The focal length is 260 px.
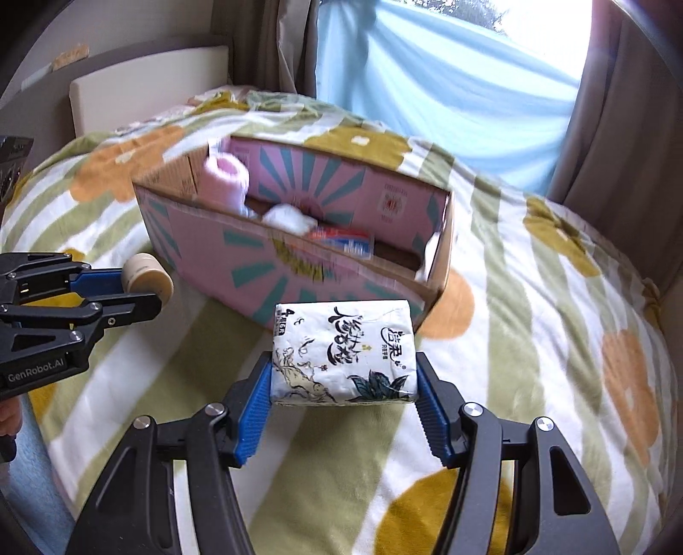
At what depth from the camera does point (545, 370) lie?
21.5 cm

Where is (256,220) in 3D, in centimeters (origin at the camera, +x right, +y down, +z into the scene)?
(-5.5, -4.6, 15.8)

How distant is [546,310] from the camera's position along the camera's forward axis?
0.923 ft

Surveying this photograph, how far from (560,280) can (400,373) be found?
445mm

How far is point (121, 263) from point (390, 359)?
0.355 meters

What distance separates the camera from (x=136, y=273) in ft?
0.402

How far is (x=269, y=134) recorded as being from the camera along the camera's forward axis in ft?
1.659

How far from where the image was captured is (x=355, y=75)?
0.821 metres

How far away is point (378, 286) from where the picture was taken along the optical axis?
0.151 m

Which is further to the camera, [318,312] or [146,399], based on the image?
[146,399]

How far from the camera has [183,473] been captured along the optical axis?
136mm

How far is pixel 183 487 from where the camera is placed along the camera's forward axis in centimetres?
12.7

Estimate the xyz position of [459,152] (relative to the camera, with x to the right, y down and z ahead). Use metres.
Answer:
(0.476, -0.558, 0.869)

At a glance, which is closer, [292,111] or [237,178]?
[237,178]

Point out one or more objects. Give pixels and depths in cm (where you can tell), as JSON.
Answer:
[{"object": "pink roll", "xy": [226, 179], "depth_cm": 24.4}, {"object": "white board", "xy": [145, 89]}, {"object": "white tissue pack", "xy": [344, 352], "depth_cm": 10.5}, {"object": "flowered blanket", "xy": [533, 299], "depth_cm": 29.4}, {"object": "bright window", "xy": [448, 72]}, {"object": "open box", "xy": [264, 255], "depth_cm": 17.3}]

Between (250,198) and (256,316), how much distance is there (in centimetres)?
21.1

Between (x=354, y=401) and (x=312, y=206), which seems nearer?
(x=354, y=401)

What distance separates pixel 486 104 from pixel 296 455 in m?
1.134
